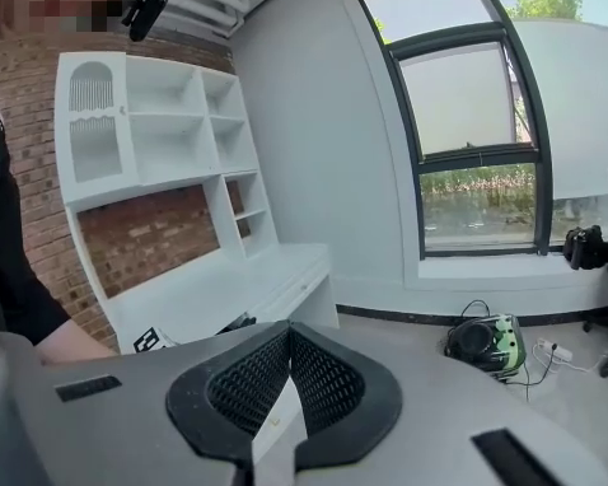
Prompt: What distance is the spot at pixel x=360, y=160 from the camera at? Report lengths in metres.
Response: about 1.061 m

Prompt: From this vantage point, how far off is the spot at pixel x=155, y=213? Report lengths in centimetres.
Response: about 86.7 cm

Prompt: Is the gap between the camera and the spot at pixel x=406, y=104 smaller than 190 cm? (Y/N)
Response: Y

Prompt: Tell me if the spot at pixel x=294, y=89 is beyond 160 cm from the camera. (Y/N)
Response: N

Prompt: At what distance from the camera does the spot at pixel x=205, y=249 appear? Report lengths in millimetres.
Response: about 1120 mm

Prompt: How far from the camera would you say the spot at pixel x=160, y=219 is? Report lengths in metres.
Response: about 0.892 m

